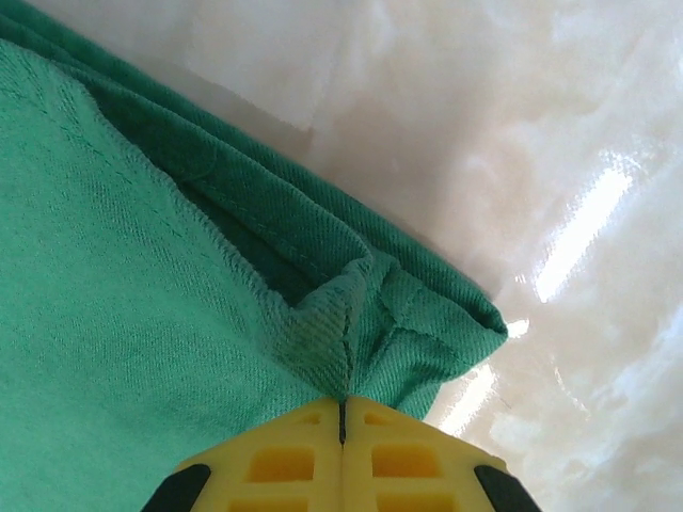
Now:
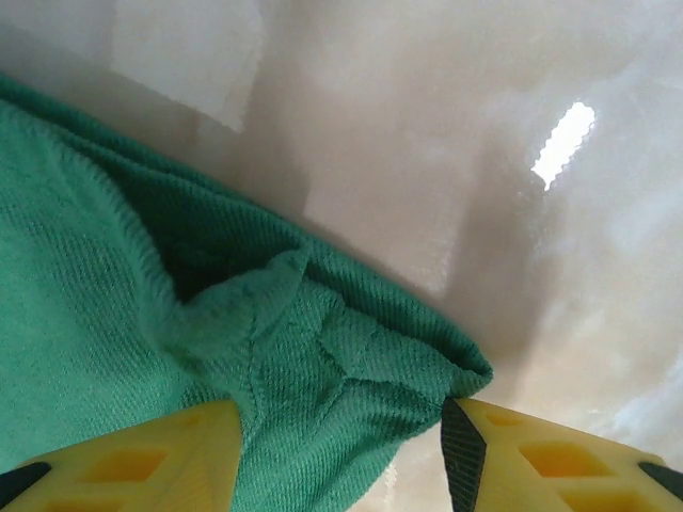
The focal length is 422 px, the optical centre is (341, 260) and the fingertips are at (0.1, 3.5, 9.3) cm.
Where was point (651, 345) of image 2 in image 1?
[637, 318]
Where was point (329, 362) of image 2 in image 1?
[385, 314]
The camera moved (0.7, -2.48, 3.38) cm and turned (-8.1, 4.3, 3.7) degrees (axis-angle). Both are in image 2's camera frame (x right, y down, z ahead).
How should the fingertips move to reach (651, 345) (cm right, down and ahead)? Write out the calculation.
Same point in image 1: (637, 318)
Lens distortion: small
With the camera's turn undone = (637, 318) rotated by (8.1, -4.3, -3.7) degrees = (591, 240)
Disparity in y = 240 - 345 = -105 px
Pixels from centre = 240 - 260 = -20 px
Depth = (focal length * move down - pixels from centre * move ahead) / disparity = (422 * (-2.48) - (-20) * 3.38) / (-105) = (-1046.56 - (-67.6)) / (-105) = -978.96 / (-105) = 9.3 cm
Right of the camera = (x - centre x) * depth / focal length = (651 - 341) * 9.3 / 422 = 6.8 cm
Down from the camera = (y - centre y) * depth / focal length = (345 - 260) * 9.3 / 422 = 1.9 cm
From the fingertips = (right, down, depth) - fingertips = (6.8, 1.9, 9.3) - (0.1, 3.5, 9.3) = (6.7, -1.6, 0.0) cm
Would closing now pinch that exact spot? no
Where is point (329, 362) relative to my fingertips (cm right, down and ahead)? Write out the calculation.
Same point in image 1: (385, 314)
Lens distortion: small
With the camera's turn undone = (385, 314) rotated by (8.1, -4.3, -3.7) degrees = (354, 252)
Disparity in y = 252 - 362 = -110 px
Pixels from centre = 252 - 260 = -8 px
Depth = (focal length * move down - pixels from centre * move ahead) / disparity = (422 * (-2.48) - (-8) * 3.38) / (-110) = (-1046.56 - (-27.04)) / (-110) = -1019.52 / (-110) = 9.3 cm
Right of the camera = (x - centre x) * depth / focal length = (329 - 341) * 9.3 / 422 = -0.3 cm
Down from the camera = (y - centre y) * depth / focal length = (362 - 260) * 9.3 / 422 = 2.2 cm
From the fingertips = (right, down, depth) - fingertips = (-0.3, 2.2, 9.3) - (0.1, 3.5, 9.3) = (-0.4, -1.3, 0.0) cm
Would closing now pinch that exact spot? maybe
